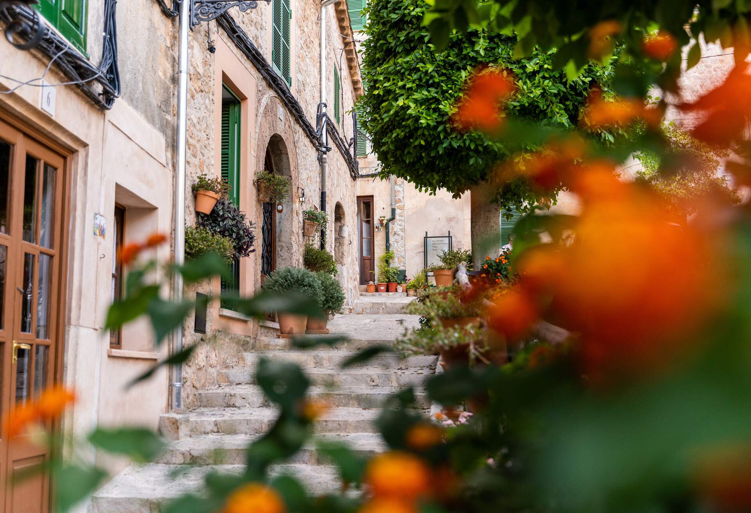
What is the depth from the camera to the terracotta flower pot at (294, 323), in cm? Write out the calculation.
Edge pixels: (278, 323), (306, 323)
True span across the line of sight ≈ 30.6 cm
Span in pixels = 306 - 278 = 28 px
Focal length ≈ 660 px
Distance = focal length * true span / span in pixels = 660 * 30.6 / 28 = 721.3 cm
